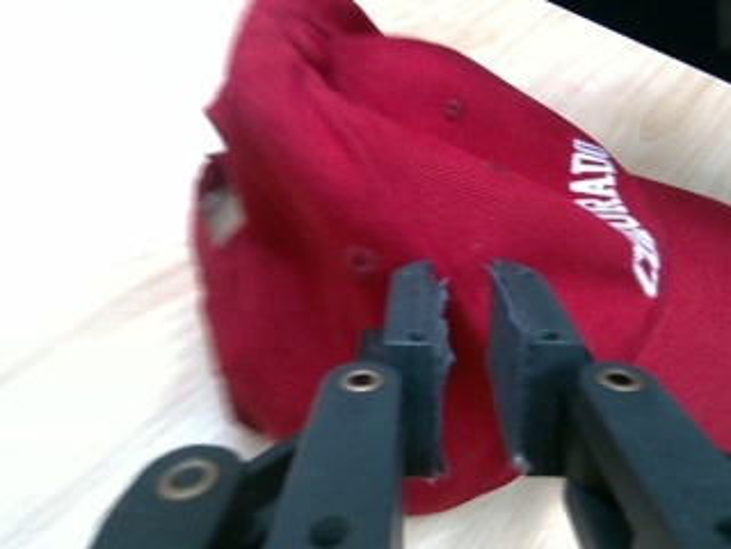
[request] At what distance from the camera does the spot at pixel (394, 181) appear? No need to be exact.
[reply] 13 cm
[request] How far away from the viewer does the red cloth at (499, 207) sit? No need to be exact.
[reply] 14 cm
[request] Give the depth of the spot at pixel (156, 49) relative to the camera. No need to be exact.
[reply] 32 cm
